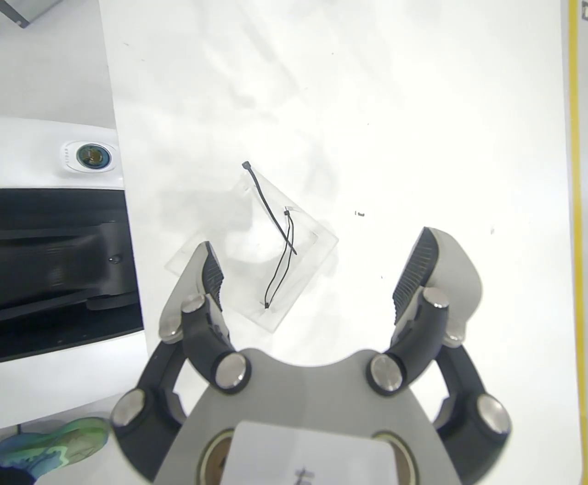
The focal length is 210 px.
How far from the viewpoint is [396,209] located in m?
0.24

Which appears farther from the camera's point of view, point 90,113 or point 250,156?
point 90,113

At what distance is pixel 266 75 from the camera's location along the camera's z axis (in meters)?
0.20

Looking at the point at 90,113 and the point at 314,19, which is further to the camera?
the point at 90,113

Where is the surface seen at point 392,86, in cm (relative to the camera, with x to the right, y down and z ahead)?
(9.4, -16.3, 23.7)

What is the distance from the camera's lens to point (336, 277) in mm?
219

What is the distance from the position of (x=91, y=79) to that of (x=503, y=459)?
137.6cm

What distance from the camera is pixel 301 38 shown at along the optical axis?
20.5cm

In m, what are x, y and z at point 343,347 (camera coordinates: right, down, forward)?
(0.034, 0.132, 0.222)

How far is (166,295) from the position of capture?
0.564 ft

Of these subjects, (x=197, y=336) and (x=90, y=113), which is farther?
(x=90, y=113)

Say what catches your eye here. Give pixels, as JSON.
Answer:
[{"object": "small clear plastic sheet", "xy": [221, 256]}]

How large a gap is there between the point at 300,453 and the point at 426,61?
355mm

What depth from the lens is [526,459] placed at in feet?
1.01

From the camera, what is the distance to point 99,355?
41.2cm

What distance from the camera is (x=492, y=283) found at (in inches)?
11.29

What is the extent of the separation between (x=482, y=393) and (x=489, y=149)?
0.33m

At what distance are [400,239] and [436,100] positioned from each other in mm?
181
